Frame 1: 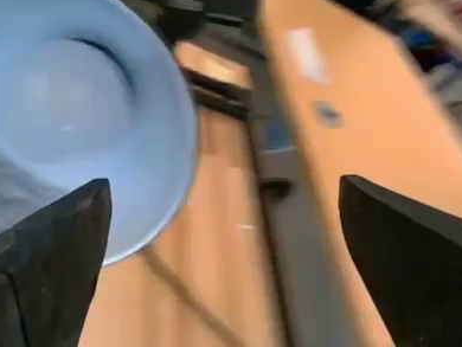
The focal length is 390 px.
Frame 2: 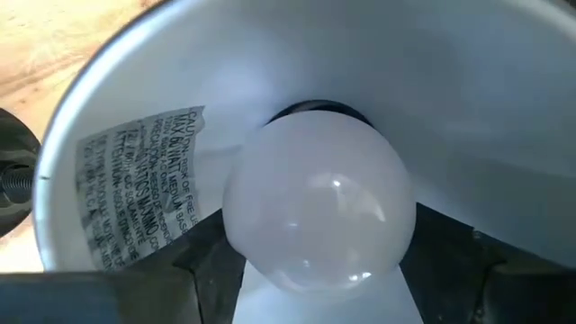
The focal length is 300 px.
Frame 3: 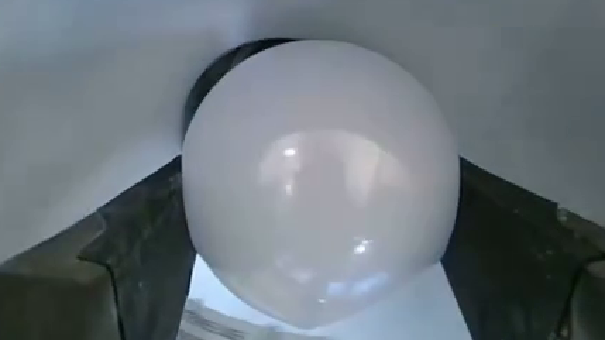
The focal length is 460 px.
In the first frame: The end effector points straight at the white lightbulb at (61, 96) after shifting 6.8 cm to the left and 1.0 cm up.
